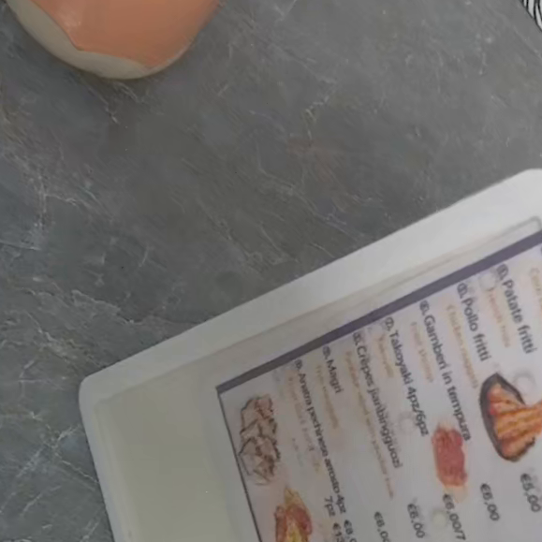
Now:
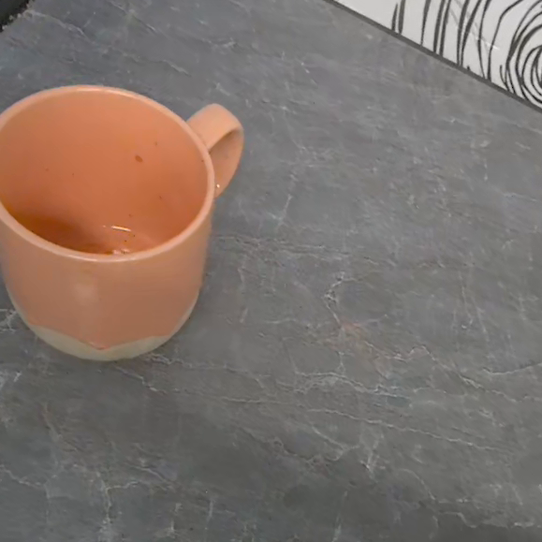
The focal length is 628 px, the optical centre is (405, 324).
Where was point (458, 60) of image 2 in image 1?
out of view
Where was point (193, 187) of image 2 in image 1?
out of view
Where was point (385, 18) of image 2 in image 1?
out of view
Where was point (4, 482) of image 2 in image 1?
out of view
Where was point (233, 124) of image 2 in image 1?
out of view
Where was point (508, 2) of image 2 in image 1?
out of view
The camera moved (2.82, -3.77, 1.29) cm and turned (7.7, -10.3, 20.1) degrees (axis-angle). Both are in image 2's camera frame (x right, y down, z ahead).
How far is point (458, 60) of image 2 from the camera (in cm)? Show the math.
Match in image 1: out of view, so can't triangulate
Depth by eye ≈ 59.4 cm
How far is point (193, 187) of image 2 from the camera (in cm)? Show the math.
Match in image 1: out of view, so can't triangulate
Depth by eye ≈ 29.4 cm
